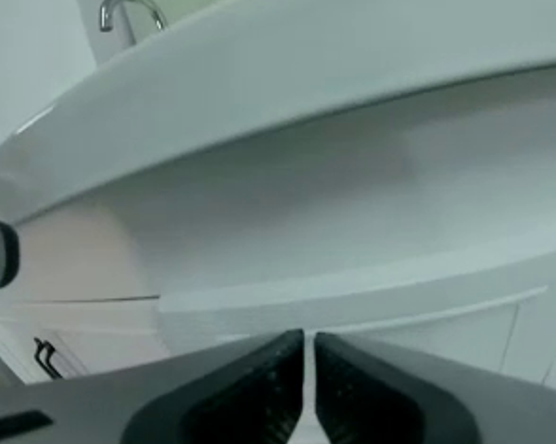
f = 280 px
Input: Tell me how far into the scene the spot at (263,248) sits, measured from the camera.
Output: Estimated at 16.0 cm.
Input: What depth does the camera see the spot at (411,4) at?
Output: It's 6.2 cm away.
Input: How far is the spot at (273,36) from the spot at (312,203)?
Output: roughly 8.2 cm
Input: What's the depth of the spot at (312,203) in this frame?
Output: I'd say 14.1 cm.
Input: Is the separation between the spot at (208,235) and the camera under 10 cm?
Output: No
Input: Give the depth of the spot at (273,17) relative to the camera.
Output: Its depth is about 7.3 cm.
